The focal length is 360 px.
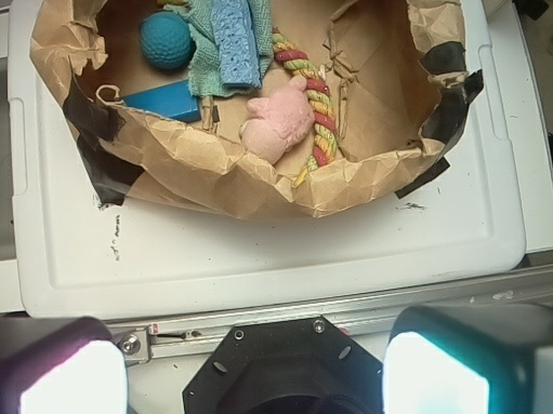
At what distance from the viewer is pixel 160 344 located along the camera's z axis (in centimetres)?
26.6

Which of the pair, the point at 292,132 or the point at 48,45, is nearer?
the point at 48,45

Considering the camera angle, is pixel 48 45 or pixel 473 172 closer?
pixel 48 45

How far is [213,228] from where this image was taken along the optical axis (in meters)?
0.276

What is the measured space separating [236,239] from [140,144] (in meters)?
0.127

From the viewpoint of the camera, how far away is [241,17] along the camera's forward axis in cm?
26.5

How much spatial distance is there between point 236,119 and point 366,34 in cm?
12.9

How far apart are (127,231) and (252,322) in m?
0.121

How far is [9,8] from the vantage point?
29.6 centimetres

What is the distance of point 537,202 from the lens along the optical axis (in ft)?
0.991

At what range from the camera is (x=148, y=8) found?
284mm

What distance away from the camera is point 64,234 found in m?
0.266

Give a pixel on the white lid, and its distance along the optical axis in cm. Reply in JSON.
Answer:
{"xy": [270, 257], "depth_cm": 27.9}

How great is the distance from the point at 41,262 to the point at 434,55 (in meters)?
0.309

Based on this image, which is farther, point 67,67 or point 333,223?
point 333,223

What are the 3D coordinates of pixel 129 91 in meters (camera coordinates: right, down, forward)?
(-0.118, -0.094, 0.277)

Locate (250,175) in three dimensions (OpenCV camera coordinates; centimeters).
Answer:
(-1.2, -1.5, 16.8)

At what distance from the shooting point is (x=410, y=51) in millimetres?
286
